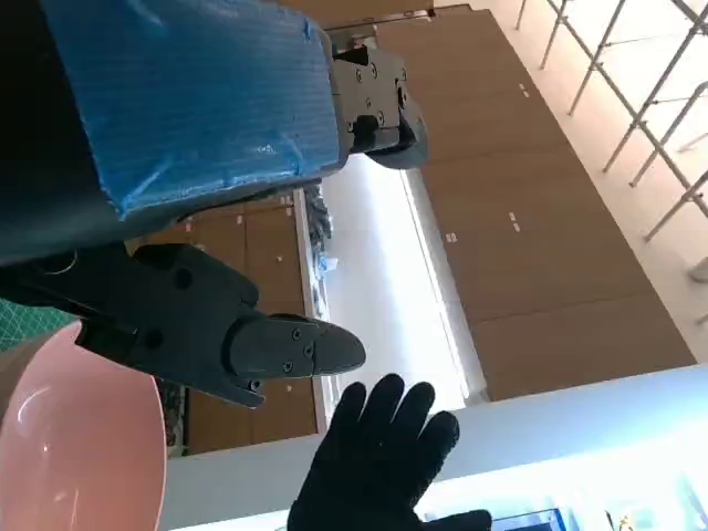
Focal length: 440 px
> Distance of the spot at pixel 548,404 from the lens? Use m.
1.02 m.
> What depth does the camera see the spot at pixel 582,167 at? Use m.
2.13 m.
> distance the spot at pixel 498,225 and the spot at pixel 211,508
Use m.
1.62 m.
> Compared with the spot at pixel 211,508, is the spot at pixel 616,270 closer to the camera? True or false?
False.
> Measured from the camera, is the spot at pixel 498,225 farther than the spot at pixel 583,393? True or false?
True.
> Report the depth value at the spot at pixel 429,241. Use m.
2.09 m.
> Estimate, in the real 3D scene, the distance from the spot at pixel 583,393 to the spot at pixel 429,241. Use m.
1.16 m.
